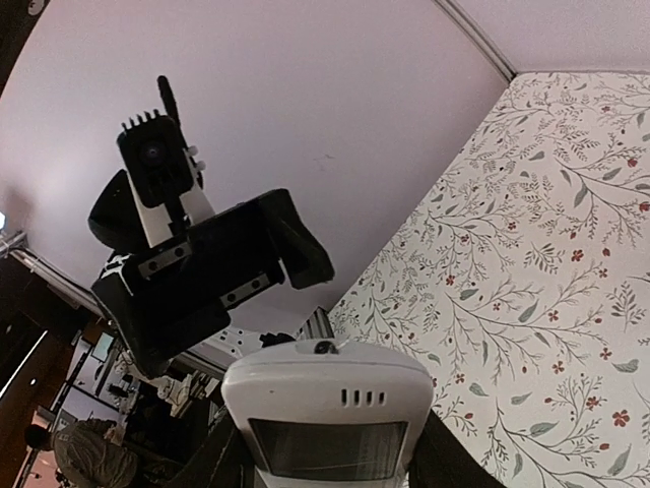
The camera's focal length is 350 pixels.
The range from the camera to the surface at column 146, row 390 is 3.298 meters.
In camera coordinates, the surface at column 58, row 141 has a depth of 0.569 meters.
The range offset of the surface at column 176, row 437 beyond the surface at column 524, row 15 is 2.640 meters.
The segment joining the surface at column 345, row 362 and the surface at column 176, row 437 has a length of 4.044 meters.
